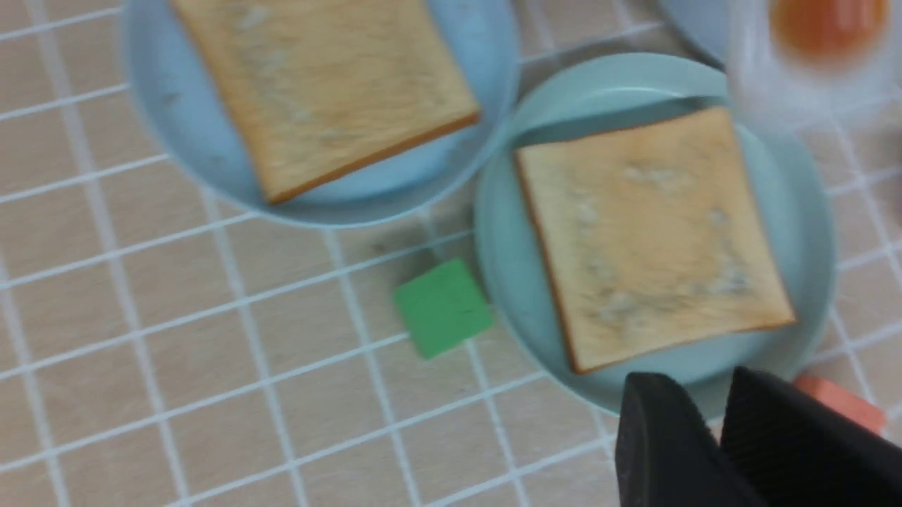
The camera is 313 mm above the tabletop.
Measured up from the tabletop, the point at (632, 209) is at 17 mm.
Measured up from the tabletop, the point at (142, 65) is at 17 mm.
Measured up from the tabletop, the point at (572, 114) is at 0 mm.
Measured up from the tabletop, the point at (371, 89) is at 17 mm.
